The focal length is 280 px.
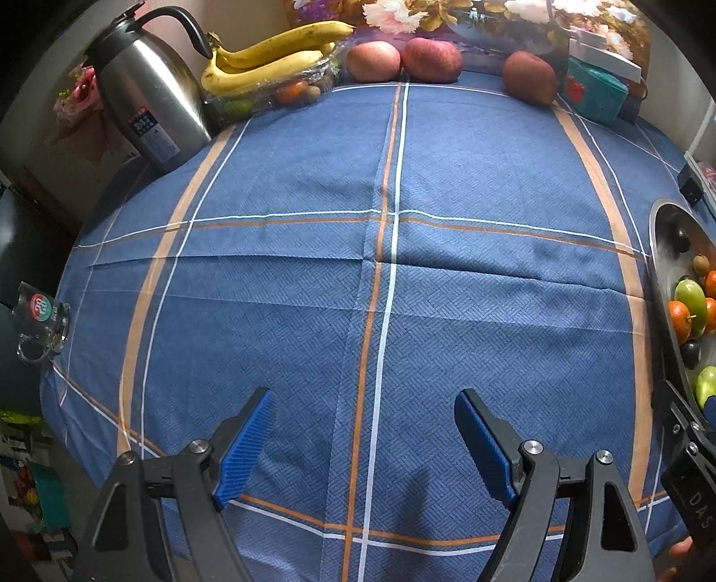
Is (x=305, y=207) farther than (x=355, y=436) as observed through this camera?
Yes

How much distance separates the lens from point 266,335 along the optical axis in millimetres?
170

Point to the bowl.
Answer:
(662, 269)

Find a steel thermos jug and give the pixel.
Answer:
(148, 94)

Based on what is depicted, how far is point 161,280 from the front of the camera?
8.11 inches

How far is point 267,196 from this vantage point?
213 millimetres

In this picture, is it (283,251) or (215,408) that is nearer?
(215,408)

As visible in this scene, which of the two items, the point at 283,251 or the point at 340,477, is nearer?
the point at 340,477

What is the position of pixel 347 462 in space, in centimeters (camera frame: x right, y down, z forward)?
(-0.9, 8.2, 13.8)

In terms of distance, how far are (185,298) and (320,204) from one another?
135 mm

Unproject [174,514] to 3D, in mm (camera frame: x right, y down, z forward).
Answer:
(-145, 154, 132)

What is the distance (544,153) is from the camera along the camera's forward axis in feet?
0.606

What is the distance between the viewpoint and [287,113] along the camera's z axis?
260 mm

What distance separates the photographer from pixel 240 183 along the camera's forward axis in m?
0.227

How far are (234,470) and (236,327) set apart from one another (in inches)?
4.89

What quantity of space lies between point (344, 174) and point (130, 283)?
249 mm

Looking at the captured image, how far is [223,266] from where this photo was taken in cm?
19.5

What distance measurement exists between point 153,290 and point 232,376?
135 millimetres

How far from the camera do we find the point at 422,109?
22.5 cm
